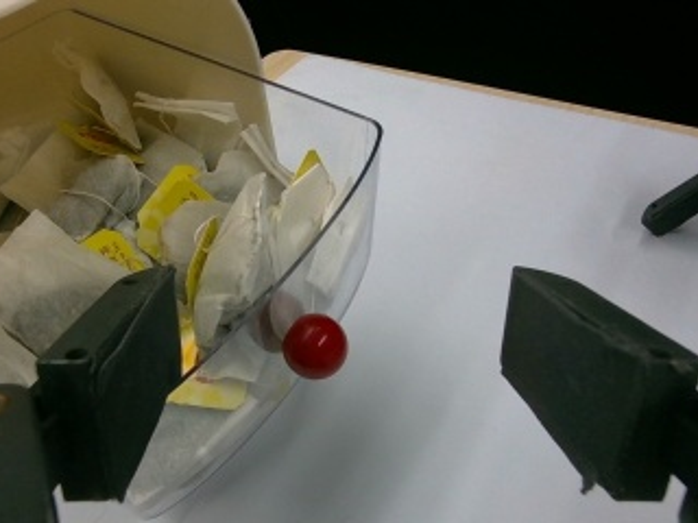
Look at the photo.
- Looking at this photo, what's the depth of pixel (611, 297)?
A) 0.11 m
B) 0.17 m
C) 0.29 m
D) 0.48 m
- C
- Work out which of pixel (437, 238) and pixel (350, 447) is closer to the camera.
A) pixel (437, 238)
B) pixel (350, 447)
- B
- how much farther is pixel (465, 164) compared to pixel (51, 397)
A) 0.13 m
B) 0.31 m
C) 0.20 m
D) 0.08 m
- B
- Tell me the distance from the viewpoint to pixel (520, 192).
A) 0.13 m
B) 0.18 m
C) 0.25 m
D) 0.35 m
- D
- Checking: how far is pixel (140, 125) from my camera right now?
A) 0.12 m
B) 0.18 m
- B
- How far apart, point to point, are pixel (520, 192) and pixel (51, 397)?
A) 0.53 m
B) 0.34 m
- B
